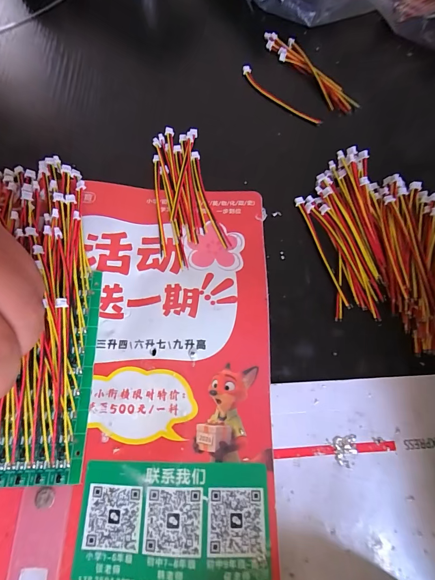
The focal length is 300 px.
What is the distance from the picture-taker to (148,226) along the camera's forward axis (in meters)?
0.178

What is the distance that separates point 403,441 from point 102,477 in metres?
0.141

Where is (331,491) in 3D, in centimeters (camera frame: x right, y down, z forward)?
(5.2, 9.2, 13.7)

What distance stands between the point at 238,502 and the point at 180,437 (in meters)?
0.036

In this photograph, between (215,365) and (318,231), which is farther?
(318,231)

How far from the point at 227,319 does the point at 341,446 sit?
3.17 inches

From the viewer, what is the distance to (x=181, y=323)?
15.5 cm

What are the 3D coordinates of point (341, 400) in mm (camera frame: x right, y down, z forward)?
(62, 55, 150)

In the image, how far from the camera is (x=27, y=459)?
0.134 meters

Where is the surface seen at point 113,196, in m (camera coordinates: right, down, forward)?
(-0.062, -0.056, 0.181)

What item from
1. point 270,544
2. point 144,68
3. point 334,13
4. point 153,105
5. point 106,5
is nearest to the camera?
point 270,544

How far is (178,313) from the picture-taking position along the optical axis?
0.515ft

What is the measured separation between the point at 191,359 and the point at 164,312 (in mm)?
28

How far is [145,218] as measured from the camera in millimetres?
180

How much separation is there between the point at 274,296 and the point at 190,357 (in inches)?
2.24

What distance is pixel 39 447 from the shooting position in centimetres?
13.6

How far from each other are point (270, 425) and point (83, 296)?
0.375ft

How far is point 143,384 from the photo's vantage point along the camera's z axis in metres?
0.148

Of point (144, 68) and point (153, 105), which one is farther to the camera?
point (153, 105)

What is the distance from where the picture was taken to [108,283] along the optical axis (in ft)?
0.543

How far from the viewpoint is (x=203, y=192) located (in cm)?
18.6

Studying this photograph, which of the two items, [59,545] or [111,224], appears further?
[111,224]

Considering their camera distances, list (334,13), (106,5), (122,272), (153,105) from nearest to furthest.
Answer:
(122,272), (334,13), (106,5), (153,105)
